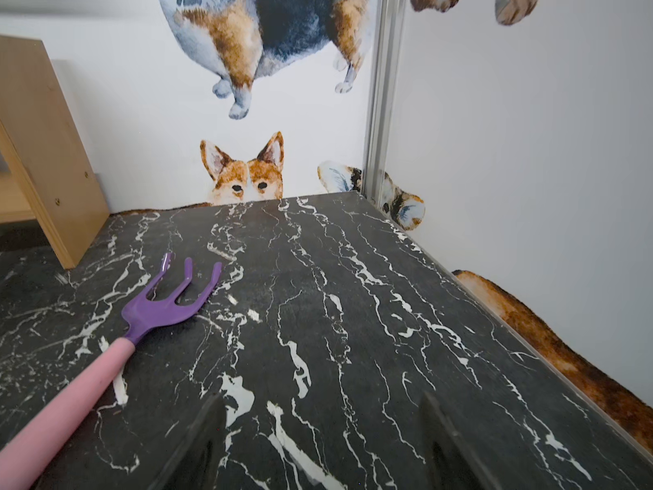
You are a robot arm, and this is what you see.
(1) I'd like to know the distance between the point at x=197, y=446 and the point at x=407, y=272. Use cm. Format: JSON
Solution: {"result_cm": 31.0}
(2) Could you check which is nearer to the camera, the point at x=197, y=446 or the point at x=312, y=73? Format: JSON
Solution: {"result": "point at x=197, y=446"}
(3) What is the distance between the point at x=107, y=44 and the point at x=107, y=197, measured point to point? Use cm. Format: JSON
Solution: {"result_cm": 21.9}
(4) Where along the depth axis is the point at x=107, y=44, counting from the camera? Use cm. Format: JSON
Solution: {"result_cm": 38.8}
